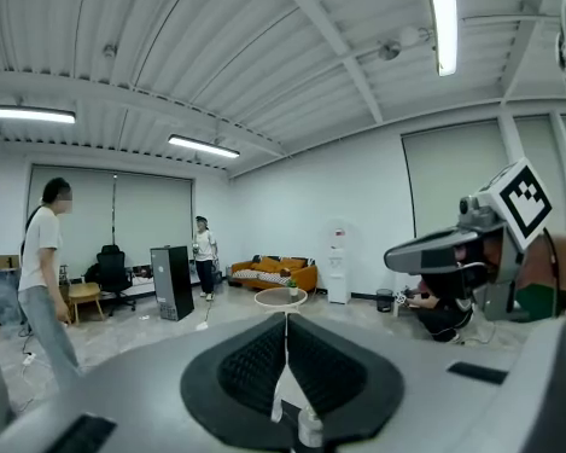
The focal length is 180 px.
| the surface at column 398, row 312 camera range | 2.12 m |
| the surface at column 159, row 146 depth | 3.09 m |
| distance from camera to the surface at column 178, row 183 | 4.10 m |
| camera range to the surface at column 246, row 243 | 4.59 m |
| sensor-to-surface at column 293, row 102 distance | 2.27 m |
| the surface at column 368, row 237 z-depth | 2.85 m |
| Euclidean the surface at column 246, row 243–the surface at column 126, row 195 | 3.02 m |
| measured depth of the surface at column 126, row 195 | 3.19 m |
